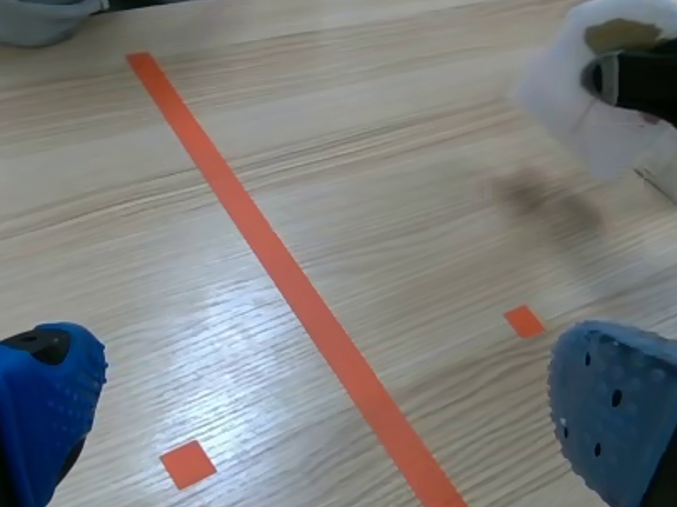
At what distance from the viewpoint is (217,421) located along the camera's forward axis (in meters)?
0.312

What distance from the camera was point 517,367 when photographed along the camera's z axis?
375mm

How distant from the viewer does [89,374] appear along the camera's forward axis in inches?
4.20

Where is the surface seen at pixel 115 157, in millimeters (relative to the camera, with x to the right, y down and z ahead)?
(-146, -63, 427)

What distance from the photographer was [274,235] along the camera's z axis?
0.407 metres

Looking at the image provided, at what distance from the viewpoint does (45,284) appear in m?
0.348

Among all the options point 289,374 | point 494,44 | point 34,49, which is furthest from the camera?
point 494,44

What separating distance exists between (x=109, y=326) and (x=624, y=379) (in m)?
0.288

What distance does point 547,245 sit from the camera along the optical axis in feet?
1.482

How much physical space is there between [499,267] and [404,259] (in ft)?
0.203

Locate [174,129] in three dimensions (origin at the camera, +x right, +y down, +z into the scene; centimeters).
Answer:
(-11.5, -8.6, 45.9)

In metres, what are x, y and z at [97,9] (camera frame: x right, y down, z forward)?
(-0.180, -0.182, 0.492)

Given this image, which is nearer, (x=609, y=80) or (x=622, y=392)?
(x=622, y=392)

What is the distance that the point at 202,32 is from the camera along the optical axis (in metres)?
0.549

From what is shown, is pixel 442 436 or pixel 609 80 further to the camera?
pixel 609 80

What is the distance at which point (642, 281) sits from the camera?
0.446 metres

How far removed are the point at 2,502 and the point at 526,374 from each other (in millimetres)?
324

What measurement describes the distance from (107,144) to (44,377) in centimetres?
37.0

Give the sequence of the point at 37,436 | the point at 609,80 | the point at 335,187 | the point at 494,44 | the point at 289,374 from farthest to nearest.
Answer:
the point at 494,44
the point at 335,187
the point at 609,80
the point at 289,374
the point at 37,436

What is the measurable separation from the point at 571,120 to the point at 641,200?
0.353ft

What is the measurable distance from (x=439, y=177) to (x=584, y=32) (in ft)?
0.406

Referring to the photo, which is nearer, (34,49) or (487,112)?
(34,49)

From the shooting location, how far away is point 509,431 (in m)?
0.344
